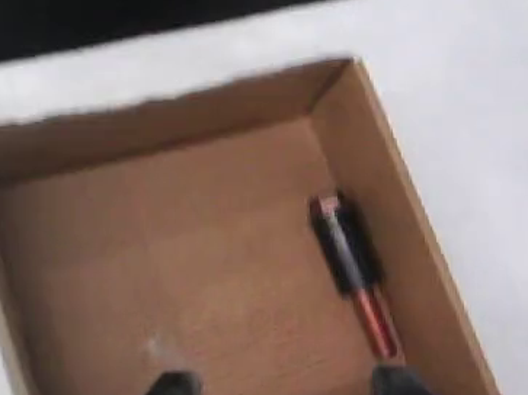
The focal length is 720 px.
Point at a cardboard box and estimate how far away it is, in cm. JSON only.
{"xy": [141, 240], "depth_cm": 28.1}
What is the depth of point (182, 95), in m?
0.251
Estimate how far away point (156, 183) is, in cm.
28.9
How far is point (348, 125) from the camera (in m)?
0.289
